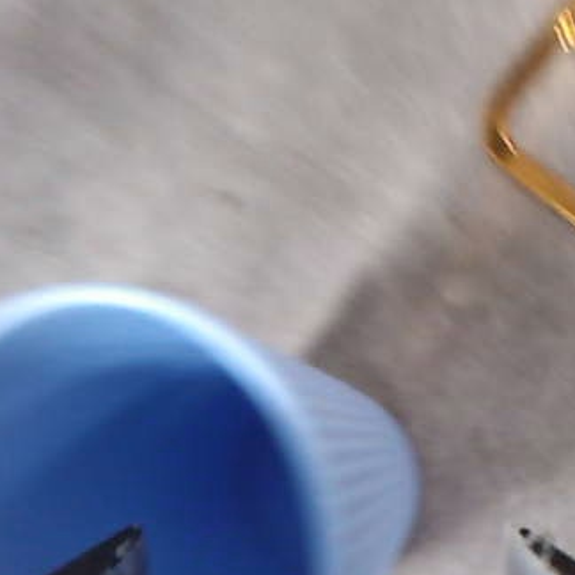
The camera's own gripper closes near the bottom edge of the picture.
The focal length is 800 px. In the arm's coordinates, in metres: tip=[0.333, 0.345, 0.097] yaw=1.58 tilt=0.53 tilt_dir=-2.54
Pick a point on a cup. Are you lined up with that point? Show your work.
Cup: at (78, 501)
Where the gripper would land: (349, 543)
Offset right in the image ≈ -0.066 m
Offset up in the image ≈ 0.004 m
Image right, in the arm's axes = (cos(yaw), sin(yaw)) = (cos(1.58), sin(1.58)) = (-0.009, 1.000)
Image up, in the arm's axes = (-sin(yaw), cos(yaw)) = (-1.000, -0.009)
Move = offset right × image right + offset up × image up = -0.066 × (-0.009, 1.000) + 0.004 × (-1.000, -0.009) = (-0.003, -0.066) m
Target = tip + move = (0.333, 0.345) + (-0.003, -0.066) = (0.330, 0.279) m
Length of the move = √((-0.003)² + (-0.066)²) = 0.066 m
Lined up (within 0.02 m)? 0.066 ≥ 0.02, so no
